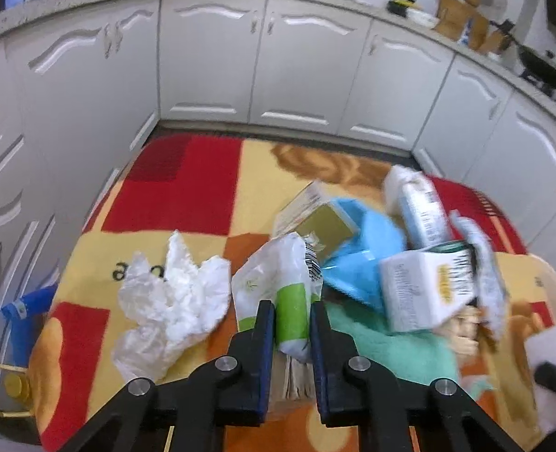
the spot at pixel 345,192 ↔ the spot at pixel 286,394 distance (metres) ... 0.258
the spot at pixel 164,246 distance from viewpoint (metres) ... 0.236
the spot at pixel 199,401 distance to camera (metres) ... 0.060
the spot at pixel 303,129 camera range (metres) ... 1.374
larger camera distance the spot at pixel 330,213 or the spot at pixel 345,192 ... spot at pixel 345,192
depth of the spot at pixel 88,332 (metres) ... 0.169
